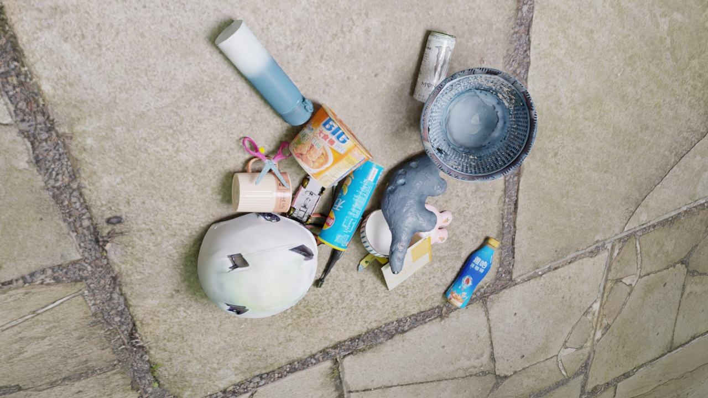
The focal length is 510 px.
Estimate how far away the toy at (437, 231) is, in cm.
129.5
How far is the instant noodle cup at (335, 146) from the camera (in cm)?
102.8
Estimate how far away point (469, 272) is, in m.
1.40
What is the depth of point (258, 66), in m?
0.91
